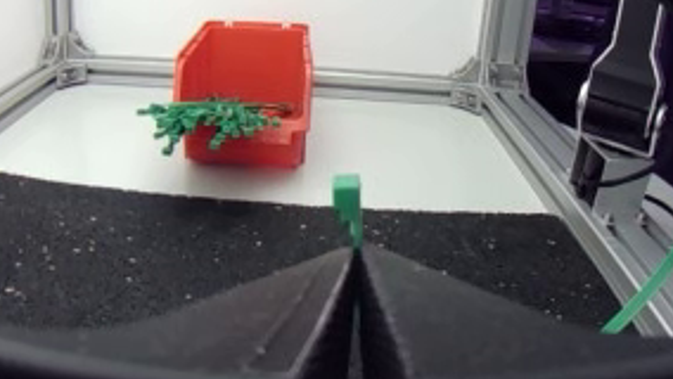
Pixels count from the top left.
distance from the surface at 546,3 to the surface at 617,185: 1518 millimeters
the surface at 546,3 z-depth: 1724 millimeters
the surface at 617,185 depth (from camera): 443 millimeters
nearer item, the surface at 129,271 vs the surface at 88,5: The surface at 129,271
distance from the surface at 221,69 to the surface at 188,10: 161 millimeters
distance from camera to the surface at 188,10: 790 millimeters
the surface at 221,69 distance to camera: 710 millimeters
